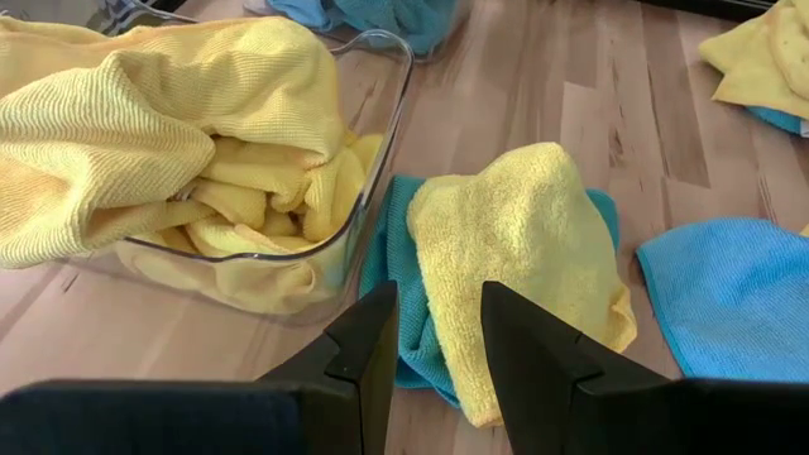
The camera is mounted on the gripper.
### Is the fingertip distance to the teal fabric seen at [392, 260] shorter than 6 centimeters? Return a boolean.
False

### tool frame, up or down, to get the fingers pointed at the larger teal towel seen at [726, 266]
Shift down.

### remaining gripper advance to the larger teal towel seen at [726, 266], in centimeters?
Roughly 15.8 centimeters.

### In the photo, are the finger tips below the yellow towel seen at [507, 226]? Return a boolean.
True.

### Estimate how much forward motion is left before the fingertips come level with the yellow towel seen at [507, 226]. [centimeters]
Roughly 12.2 centimeters.

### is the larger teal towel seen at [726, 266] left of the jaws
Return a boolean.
False

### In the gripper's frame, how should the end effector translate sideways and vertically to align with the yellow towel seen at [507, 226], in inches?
Move the gripper 1.8 inches to the right and 0.8 inches down.

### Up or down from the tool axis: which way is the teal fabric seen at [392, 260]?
For pointing at the teal fabric seen at [392, 260], the required vertical shift in gripper coordinates is down.

